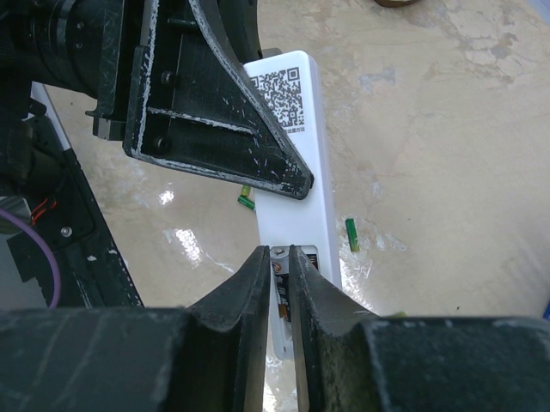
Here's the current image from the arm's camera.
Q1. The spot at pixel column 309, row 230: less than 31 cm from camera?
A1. yes

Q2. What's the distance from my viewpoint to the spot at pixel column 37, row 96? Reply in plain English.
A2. The spot at pixel column 37, row 96 sits 50.5 cm from the camera.

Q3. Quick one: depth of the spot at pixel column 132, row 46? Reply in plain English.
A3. From the look of it, the spot at pixel column 132, row 46 is 15.1 cm from the camera.

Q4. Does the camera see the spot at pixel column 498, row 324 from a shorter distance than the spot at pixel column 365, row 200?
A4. yes

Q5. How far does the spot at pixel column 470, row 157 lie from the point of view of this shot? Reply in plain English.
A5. From the look of it, the spot at pixel column 470, row 157 is 46.0 cm from the camera.

